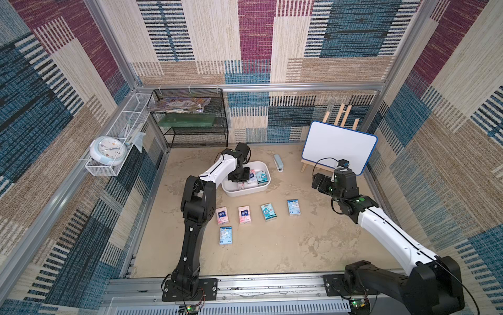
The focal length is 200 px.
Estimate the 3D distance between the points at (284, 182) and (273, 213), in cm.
20.8
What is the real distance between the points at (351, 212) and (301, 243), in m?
0.34
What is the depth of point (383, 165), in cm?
101.9
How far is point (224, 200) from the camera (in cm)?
99.6
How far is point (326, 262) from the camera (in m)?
0.81
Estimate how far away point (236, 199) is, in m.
0.99
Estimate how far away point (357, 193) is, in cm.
64.1
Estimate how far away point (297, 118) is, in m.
1.13
